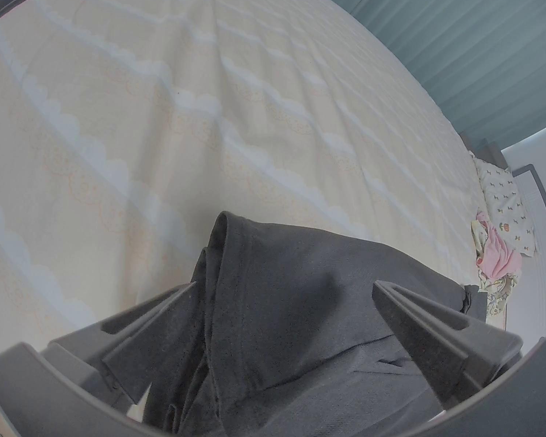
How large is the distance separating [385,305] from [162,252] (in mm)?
116

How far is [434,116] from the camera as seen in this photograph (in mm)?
560

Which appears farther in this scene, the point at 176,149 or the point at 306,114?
the point at 306,114

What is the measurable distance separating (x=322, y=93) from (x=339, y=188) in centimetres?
13.0

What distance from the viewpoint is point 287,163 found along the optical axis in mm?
149

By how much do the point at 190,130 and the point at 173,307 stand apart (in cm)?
10.8

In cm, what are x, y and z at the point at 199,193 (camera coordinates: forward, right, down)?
(11.1, -4.5, -1.5)

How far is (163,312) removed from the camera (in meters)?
0.068

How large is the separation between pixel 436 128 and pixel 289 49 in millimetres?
649

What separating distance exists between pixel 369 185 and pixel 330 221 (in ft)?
0.263

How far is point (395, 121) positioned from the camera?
290mm

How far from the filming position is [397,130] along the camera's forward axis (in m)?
0.280

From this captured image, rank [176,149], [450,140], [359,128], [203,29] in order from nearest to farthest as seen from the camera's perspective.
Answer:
[176,149] < [203,29] < [359,128] < [450,140]

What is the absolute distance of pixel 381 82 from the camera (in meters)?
0.338

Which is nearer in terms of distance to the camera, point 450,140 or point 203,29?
point 203,29

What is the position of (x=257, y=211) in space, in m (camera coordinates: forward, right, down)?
(0.128, -0.010, -0.005)

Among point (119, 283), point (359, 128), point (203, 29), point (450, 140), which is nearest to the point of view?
point (119, 283)

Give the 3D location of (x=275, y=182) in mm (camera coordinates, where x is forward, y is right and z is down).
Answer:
(140, 2, -26)

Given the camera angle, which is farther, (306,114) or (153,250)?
(306,114)

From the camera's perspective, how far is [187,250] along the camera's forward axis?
102mm

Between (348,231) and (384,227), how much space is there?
60 mm

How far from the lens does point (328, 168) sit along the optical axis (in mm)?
168

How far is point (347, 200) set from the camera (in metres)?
0.169
